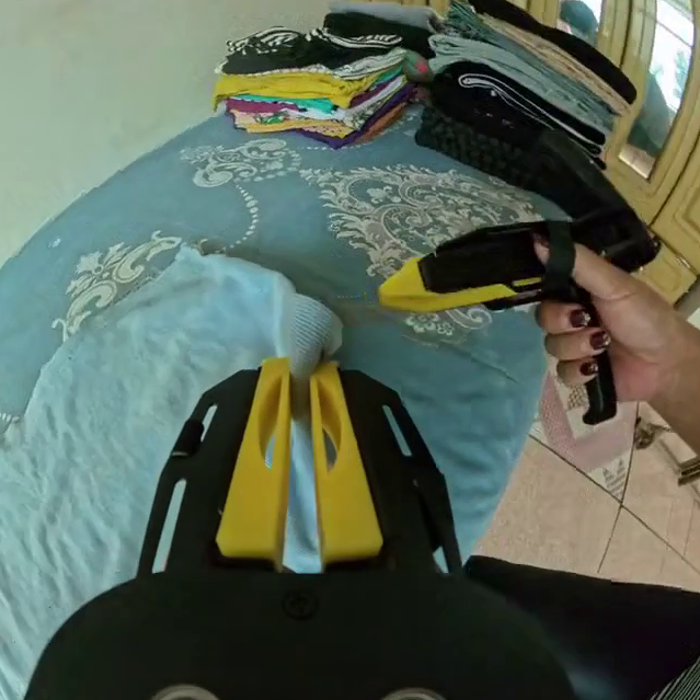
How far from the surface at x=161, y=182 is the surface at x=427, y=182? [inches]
22.1in
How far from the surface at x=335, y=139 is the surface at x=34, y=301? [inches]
27.6in
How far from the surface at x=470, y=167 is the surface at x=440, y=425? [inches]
23.3in
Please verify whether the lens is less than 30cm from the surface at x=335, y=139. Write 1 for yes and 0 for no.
0
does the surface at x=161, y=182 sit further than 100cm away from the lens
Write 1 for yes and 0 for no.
0
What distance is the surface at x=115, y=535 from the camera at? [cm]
19.6cm
